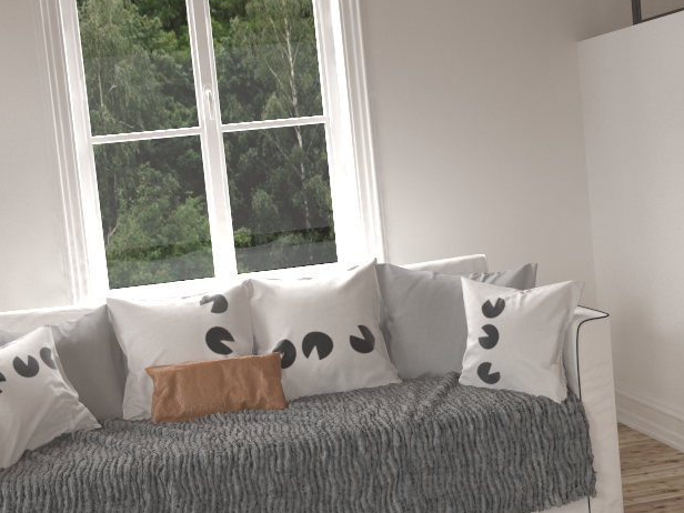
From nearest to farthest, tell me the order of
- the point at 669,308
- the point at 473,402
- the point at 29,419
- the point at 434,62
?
1. the point at 29,419
2. the point at 473,402
3. the point at 669,308
4. the point at 434,62

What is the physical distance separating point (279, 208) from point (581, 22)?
1.44 meters

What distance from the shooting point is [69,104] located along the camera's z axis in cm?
361

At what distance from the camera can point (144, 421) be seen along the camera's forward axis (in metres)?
2.90

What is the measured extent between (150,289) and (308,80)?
1056mm

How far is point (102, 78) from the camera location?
380 centimetres

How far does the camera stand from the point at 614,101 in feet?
12.4

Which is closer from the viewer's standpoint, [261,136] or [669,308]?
[669,308]

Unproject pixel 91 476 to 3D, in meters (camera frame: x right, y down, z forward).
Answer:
(-0.66, 0.58, 2.56)

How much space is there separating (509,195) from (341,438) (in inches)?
64.4

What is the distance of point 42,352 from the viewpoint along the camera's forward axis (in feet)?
9.25

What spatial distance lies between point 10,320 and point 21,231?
582 mm

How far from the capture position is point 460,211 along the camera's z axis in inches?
156

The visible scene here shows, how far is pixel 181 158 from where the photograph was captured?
153 inches

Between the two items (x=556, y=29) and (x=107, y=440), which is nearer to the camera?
(x=107, y=440)

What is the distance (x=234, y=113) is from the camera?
3931 millimetres

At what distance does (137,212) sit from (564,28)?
1873 mm

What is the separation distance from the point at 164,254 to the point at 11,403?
1.34m

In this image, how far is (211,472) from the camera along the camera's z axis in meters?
2.62

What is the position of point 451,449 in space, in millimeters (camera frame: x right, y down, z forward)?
(303, 535, 2764)

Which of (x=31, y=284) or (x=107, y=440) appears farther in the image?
(x=31, y=284)

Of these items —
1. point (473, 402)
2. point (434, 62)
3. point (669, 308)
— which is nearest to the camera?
point (473, 402)

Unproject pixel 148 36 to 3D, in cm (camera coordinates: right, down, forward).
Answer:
(-76, -87, 383)
